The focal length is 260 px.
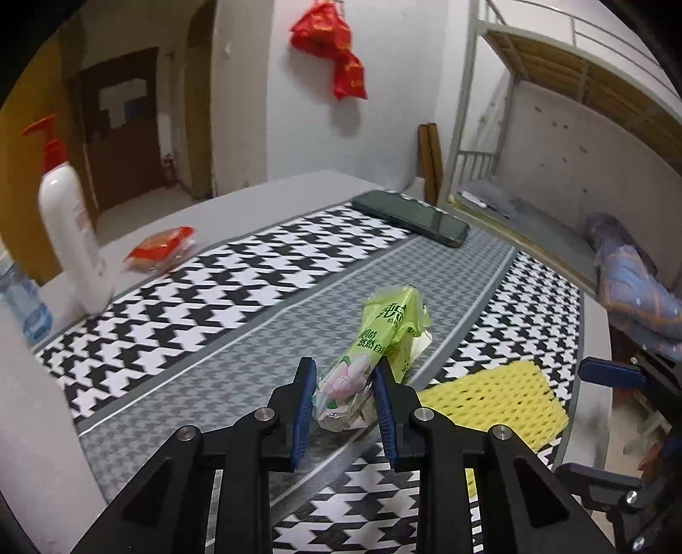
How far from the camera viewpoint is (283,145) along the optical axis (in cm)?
112.8

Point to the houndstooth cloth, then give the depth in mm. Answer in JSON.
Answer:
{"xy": [213, 289], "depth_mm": 214}

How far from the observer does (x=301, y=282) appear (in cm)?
22.9

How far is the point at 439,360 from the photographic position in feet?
0.58

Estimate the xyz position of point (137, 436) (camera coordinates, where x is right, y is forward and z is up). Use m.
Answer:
(-0.128, 0.108, -0.087)

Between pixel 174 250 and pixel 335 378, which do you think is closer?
pixel 335 378

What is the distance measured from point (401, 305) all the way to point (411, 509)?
10.9cm

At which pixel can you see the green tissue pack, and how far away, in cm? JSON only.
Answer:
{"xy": [376, 357], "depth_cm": 10.8}

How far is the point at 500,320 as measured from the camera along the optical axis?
21.1 centimetres

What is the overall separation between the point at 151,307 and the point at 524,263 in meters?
0.44

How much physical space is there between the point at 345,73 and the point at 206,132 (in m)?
1.64

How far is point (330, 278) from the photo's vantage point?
23.6cm

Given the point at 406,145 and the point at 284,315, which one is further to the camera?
the point at 406,145

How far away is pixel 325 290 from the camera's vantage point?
22.3 centimetres

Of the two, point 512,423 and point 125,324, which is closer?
point 512,423

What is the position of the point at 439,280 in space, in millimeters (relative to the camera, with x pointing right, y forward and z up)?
(96, 248, 16)

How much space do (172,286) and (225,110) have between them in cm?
161.5

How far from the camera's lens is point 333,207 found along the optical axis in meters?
0.36

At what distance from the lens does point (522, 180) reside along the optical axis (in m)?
1.55
